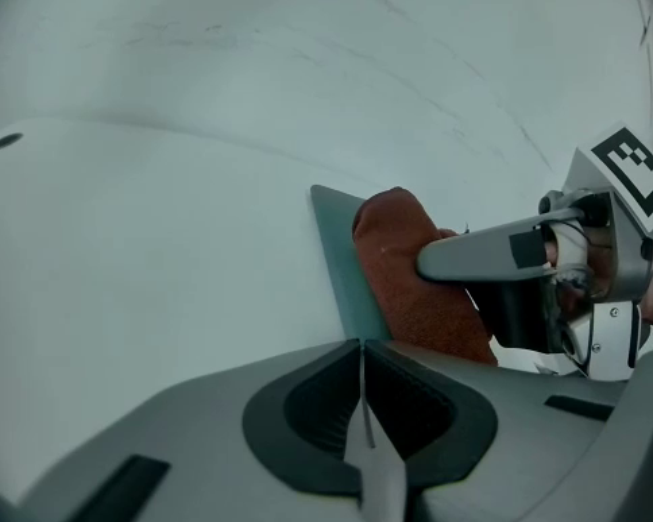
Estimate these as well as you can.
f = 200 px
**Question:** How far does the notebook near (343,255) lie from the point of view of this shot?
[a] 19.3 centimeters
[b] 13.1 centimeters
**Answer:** a

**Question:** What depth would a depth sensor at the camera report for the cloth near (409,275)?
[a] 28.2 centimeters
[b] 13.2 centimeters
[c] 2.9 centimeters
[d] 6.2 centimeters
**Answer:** b

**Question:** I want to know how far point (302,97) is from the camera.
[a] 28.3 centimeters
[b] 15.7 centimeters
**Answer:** a

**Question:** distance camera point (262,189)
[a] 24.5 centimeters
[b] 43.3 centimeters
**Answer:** a

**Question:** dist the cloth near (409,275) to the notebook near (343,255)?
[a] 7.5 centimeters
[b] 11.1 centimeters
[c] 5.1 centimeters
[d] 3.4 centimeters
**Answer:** a

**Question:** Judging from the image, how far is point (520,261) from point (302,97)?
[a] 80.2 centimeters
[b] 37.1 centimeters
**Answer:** b

